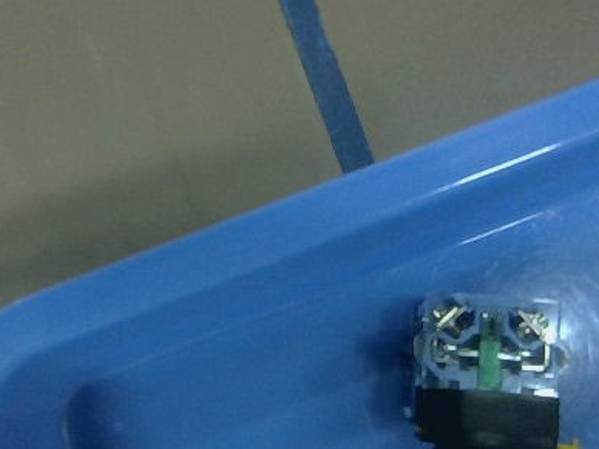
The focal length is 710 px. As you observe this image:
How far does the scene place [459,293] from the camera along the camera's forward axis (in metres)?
0.195

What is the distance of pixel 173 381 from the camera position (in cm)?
19.0

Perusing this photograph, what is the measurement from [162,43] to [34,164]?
51mm

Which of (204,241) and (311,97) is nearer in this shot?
(204,241)

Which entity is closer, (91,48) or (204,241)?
(204,241)

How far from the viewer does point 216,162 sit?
20.3 cm

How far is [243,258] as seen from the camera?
16.9cm

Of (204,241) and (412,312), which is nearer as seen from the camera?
(204,241)

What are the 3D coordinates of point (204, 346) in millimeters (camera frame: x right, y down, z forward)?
(-26, 33, 192)

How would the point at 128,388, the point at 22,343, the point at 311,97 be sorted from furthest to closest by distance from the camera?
1. the point at 311,97
2. the point at 128,388
3. the point at 22,343

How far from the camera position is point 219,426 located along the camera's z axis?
0.615 feet

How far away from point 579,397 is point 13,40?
0.189 metres

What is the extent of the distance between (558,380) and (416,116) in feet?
0.271

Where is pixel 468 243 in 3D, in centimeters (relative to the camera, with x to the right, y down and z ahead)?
(4.7, 0.5, 19.9)

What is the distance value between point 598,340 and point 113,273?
5.09 inches

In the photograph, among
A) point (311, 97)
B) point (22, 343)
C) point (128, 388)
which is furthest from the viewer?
point (311, 97)

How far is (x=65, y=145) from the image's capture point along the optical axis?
0.204 metres

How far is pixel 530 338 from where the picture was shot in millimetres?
184

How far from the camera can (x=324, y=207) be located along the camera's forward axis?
17.1 cm

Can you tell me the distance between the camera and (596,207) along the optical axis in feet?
0.662

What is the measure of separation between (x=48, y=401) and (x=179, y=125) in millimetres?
84

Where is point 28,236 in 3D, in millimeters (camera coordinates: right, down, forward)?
(-75, 3, 197)
